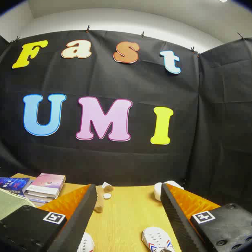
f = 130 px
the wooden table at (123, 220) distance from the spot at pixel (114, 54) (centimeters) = 111.4
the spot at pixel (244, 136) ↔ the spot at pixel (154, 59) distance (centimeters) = 89.6
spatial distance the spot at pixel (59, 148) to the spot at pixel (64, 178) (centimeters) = 23.2
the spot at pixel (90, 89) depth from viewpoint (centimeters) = 79.5
